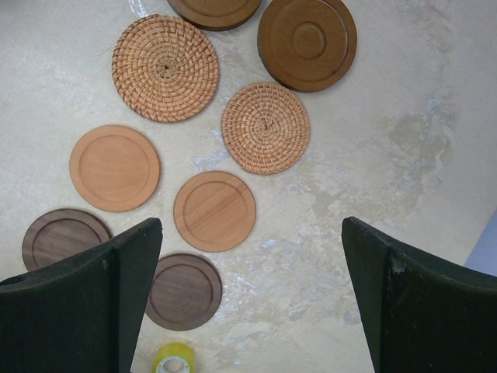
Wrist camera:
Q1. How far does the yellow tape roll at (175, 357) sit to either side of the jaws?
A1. Approximately 0.086 m left.

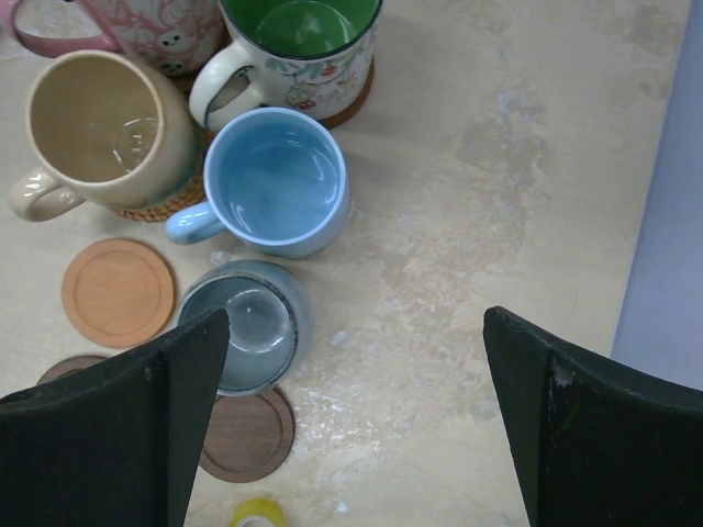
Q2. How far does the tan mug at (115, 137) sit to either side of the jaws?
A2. Approximately 0.187 m left.

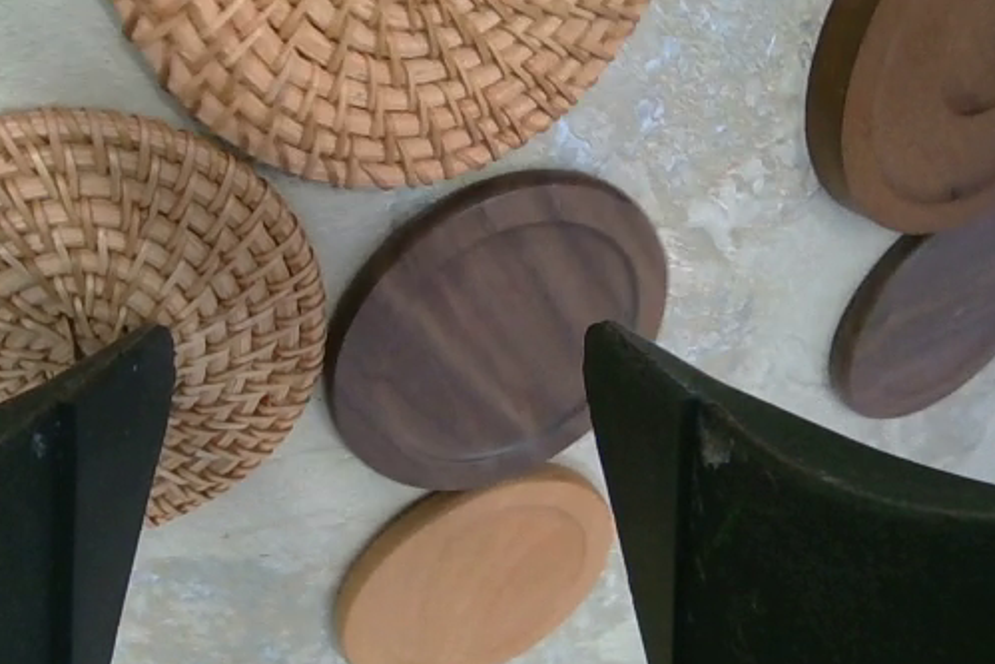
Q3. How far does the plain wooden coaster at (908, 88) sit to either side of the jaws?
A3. Approximately 0.131 m right.

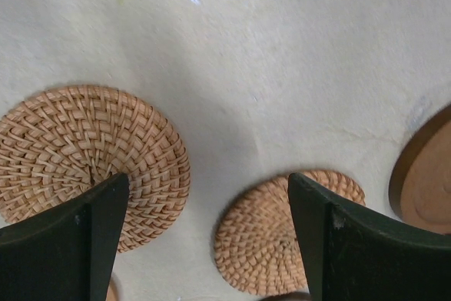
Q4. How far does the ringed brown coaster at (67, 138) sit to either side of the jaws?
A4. Approximately 0.063 m left.

